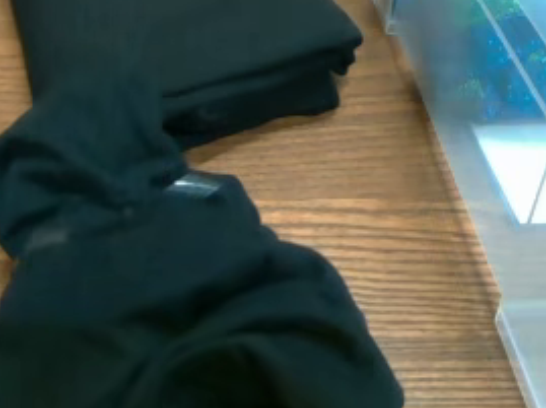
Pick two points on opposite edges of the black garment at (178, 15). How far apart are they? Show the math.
True size ≈ 17.0 cm
Endpoints: (19, 24), (337, 7)
Apparent size = √((337 − 19)² + (24 − 7)²) = 318 px
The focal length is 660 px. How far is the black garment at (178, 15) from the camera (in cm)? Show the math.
Depth = focal length × true size ÷ apparent size = 660 × 17.0 ÷ 318 = 35.3 cm
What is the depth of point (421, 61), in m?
0.366
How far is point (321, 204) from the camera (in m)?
0.312
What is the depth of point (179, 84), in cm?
29.3
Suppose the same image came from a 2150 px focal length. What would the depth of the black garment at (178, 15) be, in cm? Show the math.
Depth = focal length × true size ÷ apparent size = 2150 × 17.0 ÷ 318 = 114.9 cm
